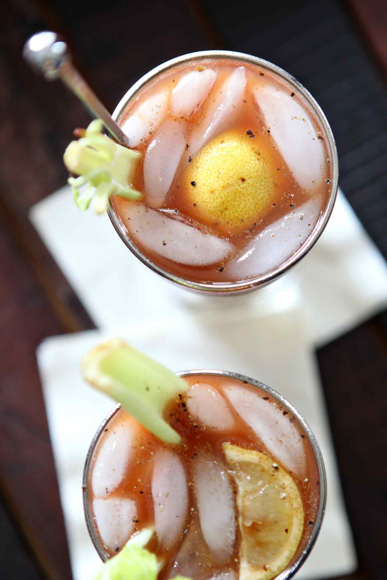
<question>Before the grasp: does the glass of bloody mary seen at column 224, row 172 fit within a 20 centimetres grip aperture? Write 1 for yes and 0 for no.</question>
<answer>1</answer>
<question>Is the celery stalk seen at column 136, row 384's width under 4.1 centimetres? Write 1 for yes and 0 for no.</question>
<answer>1</answer>
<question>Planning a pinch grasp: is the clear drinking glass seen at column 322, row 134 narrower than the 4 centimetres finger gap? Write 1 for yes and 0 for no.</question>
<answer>0</answer>
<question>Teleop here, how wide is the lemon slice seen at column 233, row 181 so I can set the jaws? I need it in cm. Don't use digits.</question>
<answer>three centimetres</answer>
